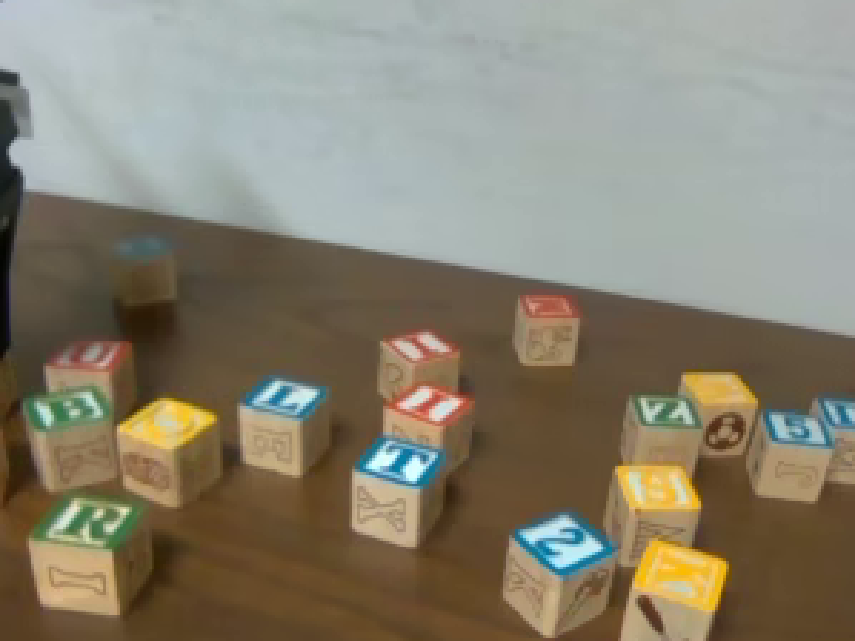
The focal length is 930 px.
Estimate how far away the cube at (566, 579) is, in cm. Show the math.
Actual size ~ 4.3 cm
Endpoints: (518, 531), (599, 612)
Size in the image = sqrt((599 - 518)**2 + (612 - 531)**2) = 115 px
Depth = focal length * actual size / size in the image = 930 * 4.3 / 115 = 34.8 cm
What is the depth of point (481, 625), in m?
0.34
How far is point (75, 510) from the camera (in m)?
0.33
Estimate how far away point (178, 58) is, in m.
0.60
